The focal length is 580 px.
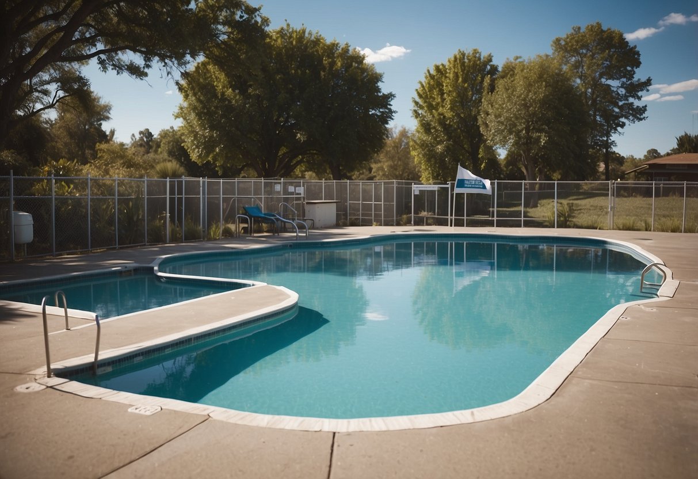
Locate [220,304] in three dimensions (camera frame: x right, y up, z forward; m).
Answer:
(-2.09, -1.05, 9.41)

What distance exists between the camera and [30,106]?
2412 cm

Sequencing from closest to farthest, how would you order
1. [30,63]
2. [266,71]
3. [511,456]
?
1. [511,456]
2. [30,63]
3. [266,71]

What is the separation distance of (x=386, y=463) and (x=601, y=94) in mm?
55682

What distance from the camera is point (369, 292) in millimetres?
12578

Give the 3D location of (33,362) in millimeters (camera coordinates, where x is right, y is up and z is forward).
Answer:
(-3295, -1281, 6027)

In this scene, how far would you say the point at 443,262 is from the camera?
17625 millimetres

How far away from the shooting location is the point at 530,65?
1528 inches

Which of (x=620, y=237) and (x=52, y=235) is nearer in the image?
(x=52, y=235)

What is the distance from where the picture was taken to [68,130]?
169ft

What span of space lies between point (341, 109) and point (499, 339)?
29258 millimetres

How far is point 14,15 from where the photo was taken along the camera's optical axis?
53.1ft

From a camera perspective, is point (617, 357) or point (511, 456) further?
point (617, 357)

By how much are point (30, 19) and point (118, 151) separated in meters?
21.7

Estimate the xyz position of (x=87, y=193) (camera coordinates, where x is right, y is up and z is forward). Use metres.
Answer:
(-7.36, 1.31, 16.28)

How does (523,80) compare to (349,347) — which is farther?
(523,80)

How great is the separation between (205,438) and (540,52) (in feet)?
161

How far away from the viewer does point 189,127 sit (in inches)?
1503

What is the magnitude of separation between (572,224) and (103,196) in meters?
20.1

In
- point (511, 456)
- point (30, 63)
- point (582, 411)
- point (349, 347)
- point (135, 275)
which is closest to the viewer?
point (511, 456)

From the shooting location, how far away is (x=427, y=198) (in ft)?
96.1

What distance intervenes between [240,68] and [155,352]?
1871cm

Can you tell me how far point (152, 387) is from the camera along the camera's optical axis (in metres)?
6.46
